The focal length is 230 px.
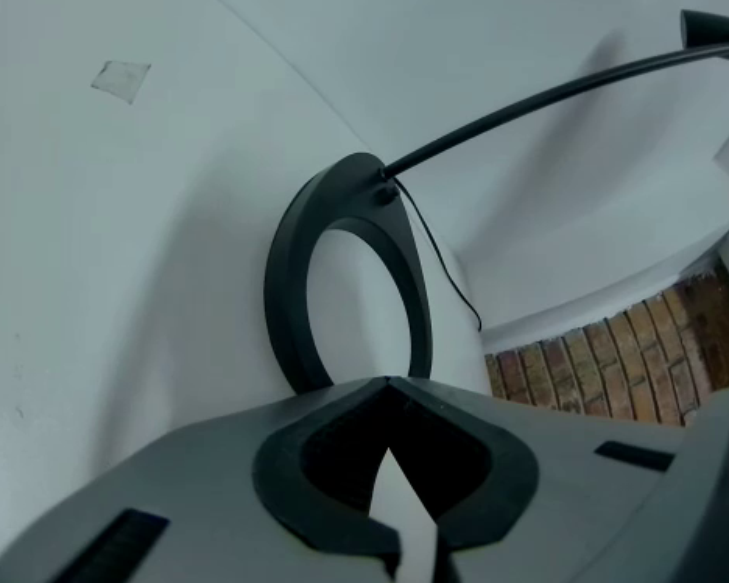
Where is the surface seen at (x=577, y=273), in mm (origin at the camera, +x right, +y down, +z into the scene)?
(368, -22, 319)

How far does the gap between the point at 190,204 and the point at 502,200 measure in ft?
1.225

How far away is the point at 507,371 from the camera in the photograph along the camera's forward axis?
495 mm

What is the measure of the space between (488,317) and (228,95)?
0.461 m

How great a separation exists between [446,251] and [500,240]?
116 mm

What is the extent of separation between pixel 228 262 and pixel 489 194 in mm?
341

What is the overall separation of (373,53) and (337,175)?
137 millimetres

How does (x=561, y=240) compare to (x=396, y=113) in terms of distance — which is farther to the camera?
(x=561, y=240)

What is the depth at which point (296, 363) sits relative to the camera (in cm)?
10.9

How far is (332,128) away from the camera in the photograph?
18.8 cm

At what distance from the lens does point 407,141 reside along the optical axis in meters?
0.228

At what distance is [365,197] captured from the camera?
14.8 centimetres

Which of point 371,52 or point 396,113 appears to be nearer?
point 371,52

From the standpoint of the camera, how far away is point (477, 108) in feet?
0.614

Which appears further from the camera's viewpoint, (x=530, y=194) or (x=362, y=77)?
(x=530, y=194)

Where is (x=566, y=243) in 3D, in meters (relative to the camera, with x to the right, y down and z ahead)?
(0.370, -0.079, 0.340)

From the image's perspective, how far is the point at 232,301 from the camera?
87 millimetres

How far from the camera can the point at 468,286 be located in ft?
1.422

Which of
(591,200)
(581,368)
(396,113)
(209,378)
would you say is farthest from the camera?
(581,368)

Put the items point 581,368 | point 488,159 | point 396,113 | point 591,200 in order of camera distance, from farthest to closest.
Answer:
point 581,368 → point 591,200 → point 488,159 → point 396,113

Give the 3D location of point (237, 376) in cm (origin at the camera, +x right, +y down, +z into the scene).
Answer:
(-4.6, 3.2, 8.0)

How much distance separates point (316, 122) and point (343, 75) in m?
0.058

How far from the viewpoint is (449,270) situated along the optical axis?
35.9 centimetres
